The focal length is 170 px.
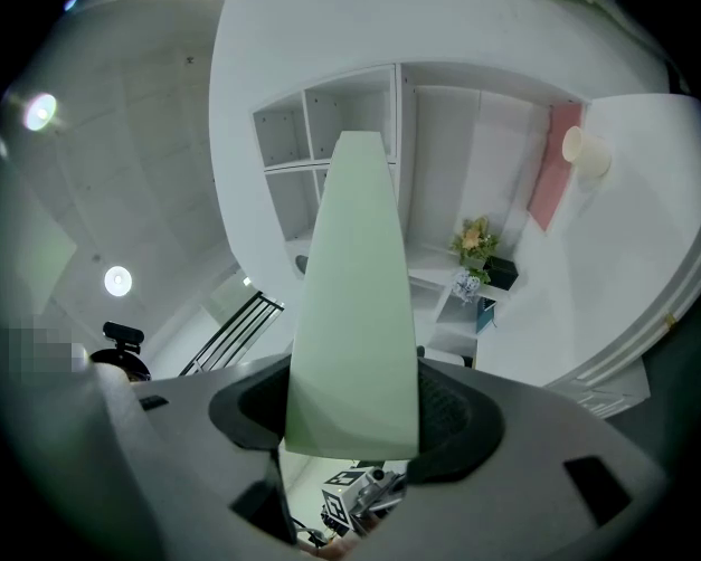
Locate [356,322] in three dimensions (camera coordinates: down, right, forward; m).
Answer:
(0.022, 0.003, 0.086)

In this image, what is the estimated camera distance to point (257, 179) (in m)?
1.025

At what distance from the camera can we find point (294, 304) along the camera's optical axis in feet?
7.384

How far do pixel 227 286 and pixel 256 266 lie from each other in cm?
225.2

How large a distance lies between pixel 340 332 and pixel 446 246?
83.7cm

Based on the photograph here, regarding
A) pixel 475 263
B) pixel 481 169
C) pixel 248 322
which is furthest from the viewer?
pixel 248 322

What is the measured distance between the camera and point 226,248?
12.413ft

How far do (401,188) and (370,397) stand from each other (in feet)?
1.897

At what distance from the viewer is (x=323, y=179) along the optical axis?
2.008 feet

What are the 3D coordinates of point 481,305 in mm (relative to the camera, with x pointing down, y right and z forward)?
(133, 667, 733)

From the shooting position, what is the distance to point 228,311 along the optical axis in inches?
127.32

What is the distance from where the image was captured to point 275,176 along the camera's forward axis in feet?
2.381

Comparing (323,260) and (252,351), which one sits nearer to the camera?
(323,260)

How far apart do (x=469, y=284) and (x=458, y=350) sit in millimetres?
1105

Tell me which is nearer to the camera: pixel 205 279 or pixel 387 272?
pixel 387 272

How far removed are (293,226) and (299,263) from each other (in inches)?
8.78

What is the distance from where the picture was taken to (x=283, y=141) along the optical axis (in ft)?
2.167

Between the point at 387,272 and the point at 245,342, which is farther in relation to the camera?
the point at 245,342

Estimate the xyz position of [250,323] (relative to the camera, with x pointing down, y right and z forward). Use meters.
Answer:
(0.705, -1.619, 2.510)

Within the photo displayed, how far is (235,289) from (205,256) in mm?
1263

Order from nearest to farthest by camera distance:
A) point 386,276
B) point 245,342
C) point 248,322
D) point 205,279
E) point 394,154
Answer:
point 386,276, point 394,154, point 245,342, point 248,322, point 205,279

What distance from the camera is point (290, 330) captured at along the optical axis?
85.01 inches

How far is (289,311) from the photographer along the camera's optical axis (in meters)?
2.380
